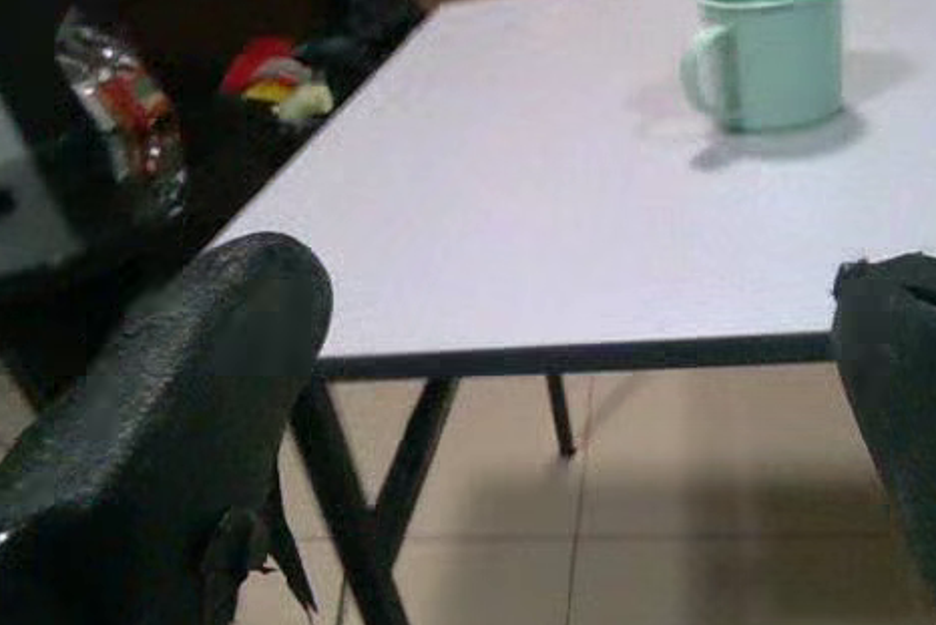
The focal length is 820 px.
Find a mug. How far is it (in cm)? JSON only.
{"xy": [766, 59], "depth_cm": 45.2}
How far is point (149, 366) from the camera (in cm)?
6.8
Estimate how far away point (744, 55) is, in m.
0.46
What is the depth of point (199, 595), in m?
0.07
